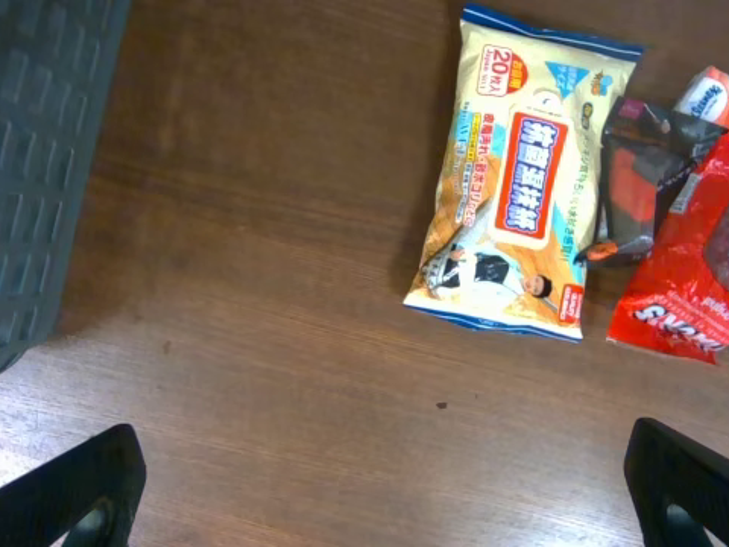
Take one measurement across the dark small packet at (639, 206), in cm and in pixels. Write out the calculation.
Actual size ≈ 12.0 cm
Edge pixels: (620, 265), (671, 112)
Size in pixels = sqrt((671 - 620)^2 + (265 - 112)^2) = 161 px
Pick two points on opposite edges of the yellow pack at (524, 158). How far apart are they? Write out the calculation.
Actual size ≈ 22.2 cm
Edge pixels: (489, 328), (552, 31)
Size in pixels = sqrt((552 - 489)^2 + (328 - 31)^2) = 304 px
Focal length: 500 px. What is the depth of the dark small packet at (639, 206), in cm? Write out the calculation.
Depth = focal length * actual size / size in pixels = 500 * 12.0 / 161 = 37.3 cm
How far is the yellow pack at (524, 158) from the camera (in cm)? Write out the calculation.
Depth = focal length * actual size / size in pixels = 500 * 22.2 / 304 = 36.5 cm
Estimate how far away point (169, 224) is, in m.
0.38
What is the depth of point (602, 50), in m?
0.36
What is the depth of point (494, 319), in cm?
35.9
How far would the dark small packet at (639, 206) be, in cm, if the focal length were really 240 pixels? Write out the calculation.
Depth = focal length * actual size / size in pixels = 240 * 12.0 / 161 = 17.9 cm
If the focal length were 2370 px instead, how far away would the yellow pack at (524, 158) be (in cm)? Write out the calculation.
Depth = focal length * actual size / size in pixels = 2370 * 22.2 / 304 = 173.1 cm
